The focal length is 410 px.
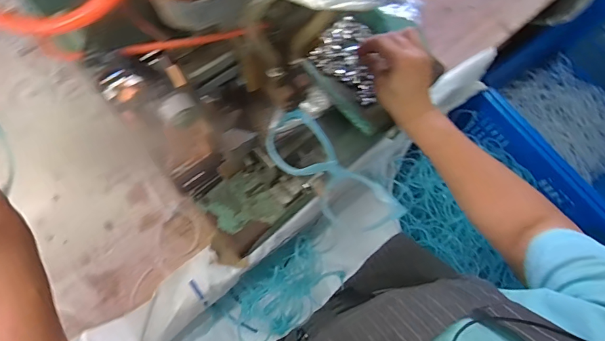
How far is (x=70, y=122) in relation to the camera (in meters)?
0.562

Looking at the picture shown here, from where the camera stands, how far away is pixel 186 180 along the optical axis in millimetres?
472

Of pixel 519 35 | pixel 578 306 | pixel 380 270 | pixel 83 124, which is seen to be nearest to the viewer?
pixel 578 306

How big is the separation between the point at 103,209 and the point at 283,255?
0.287 meters

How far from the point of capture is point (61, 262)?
1.670 feet

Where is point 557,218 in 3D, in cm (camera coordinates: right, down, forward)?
(27.3, 5.1, 43.0)

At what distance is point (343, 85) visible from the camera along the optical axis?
526mm

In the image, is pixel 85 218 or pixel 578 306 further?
pixel 85 218

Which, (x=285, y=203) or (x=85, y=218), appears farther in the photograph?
(x=85, y=218)

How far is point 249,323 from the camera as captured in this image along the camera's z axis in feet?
2.107

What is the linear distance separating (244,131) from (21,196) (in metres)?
0.359

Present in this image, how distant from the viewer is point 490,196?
0.457 metres

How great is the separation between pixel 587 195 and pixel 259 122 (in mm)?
895

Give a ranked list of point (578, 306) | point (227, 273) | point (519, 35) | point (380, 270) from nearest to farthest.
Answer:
point (578, 306) < point (227, 273) < point (380, 270) < point (519, 35)

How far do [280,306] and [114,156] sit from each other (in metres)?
0.334

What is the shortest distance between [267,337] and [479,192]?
1.254 ft

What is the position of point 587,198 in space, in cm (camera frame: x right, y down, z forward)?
(65.9, 6.4, 92.8)

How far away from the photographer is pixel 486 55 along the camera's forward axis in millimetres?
630

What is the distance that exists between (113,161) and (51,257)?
0.138 m

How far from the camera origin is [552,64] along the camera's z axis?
1.533 m

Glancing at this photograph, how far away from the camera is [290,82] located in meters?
0.325

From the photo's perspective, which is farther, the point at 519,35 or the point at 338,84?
the point at 519,35

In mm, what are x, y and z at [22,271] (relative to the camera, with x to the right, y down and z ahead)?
(-241, 87, 358)
